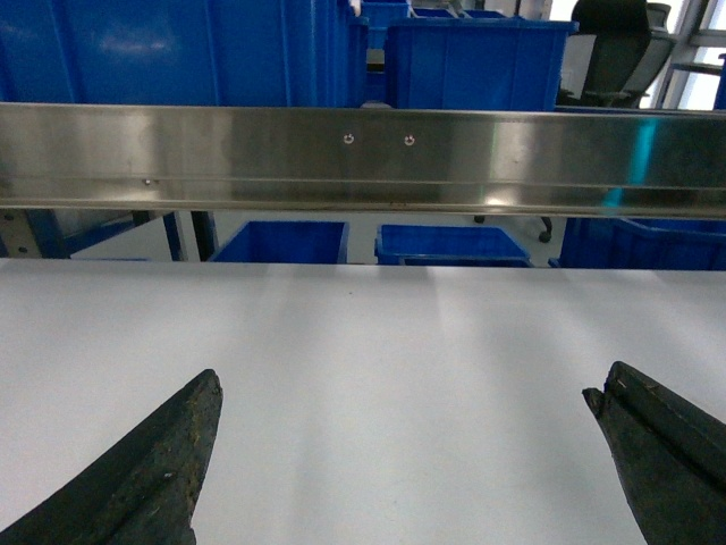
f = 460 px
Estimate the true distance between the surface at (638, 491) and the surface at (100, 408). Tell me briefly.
Best guess: 376 mm.
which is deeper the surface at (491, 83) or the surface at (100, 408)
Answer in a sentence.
The surface at (491, 83) sits farther back.
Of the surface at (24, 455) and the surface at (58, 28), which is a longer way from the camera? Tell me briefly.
The surface at (58, 28).
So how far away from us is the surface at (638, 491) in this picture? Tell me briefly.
About 86 mm.
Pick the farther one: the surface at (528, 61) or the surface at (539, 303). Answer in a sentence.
The more distant is the surface at (528, 61).
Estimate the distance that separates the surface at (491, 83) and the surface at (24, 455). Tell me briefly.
Best guess: 901 mm.
